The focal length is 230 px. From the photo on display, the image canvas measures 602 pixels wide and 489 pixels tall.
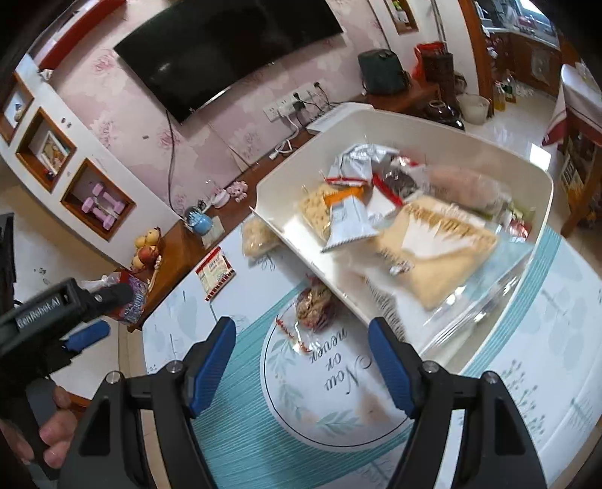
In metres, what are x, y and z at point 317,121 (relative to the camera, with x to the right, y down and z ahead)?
(0.087, -0.756, 1.103)

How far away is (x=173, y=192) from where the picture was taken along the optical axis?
1.085m

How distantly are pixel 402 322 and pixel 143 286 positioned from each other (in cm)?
104.3

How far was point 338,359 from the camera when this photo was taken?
22.9 cm

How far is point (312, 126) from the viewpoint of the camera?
1085 mm

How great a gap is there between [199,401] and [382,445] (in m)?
0.197

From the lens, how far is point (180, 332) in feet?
1.184

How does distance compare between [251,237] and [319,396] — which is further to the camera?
[251,237]

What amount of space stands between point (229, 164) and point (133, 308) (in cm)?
88.5

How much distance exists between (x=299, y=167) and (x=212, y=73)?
3.114 feet

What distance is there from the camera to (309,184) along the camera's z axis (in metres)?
0.348

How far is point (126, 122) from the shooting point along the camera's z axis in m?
0.723

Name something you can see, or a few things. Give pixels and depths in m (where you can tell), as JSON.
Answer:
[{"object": "clear pale-cracker packet", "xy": [258, 233]}, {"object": "white bin", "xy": [433, 124], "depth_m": 0.220}, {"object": "small nut packet", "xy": [314, 307], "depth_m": 0.241}, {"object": "round printed motif", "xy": [339, 395], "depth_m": 0.207}, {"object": "red-edged cracker packet", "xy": [215, 272], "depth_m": 0.372}]

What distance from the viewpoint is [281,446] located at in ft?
0.648

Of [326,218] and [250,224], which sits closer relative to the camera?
[326,218]

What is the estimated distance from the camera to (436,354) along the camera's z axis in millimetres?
122

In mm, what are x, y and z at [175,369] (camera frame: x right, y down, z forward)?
(-50, 43, 74)

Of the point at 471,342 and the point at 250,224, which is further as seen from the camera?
the point at 250,224
